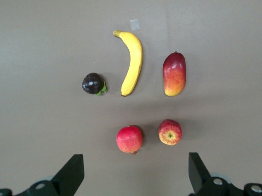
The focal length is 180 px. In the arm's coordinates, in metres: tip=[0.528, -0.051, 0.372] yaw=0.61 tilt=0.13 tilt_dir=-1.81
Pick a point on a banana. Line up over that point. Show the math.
Banana: at (132, 62)
Where the gripper would land: (157, 88)
Gap right in the image ~ -0.069 m
Gap up in the image ~ 0.080 m
Image right, in the arm's axes = (cos(yaw), sin(yaw)) = (cos(0.61), sin(0.61)) = (0.820, 0.573)
Image up, in the arm's axes = (-sin(yaw), cos(yaw)) = (-0.573, 0.820)
Move = gap right * image right + gap up * image up = -0.069 * (0.820, 0.573) + 0.080 * (-0.573, 0.820) = (-0.102, 0.026) m
New position = tip + move = (0.528, -0.051) + (-0.102, 0.026) = (0.426, -0.025) m
Length of the move = sqrt((-0.102)**2 + 0.026**2) = 0.105 m
Lined up before moving (within 0.02 m)? 0.105 >= 0.02, so no
